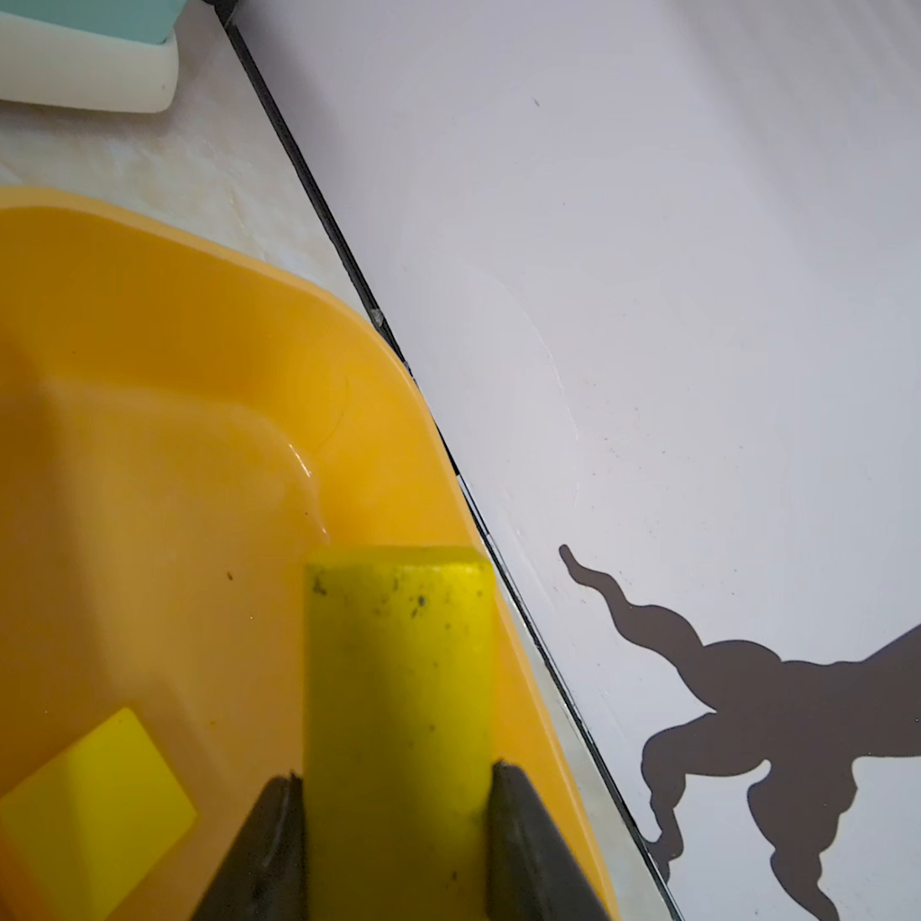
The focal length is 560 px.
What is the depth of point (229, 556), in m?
0.203
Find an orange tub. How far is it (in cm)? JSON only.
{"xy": [141, 417], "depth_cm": 20.0}
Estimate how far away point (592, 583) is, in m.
0.360
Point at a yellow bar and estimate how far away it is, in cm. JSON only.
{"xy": [398, 606], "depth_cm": 8.6}
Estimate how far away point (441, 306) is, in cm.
38.5
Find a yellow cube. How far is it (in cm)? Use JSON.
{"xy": [74, 837], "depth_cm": 11.3}
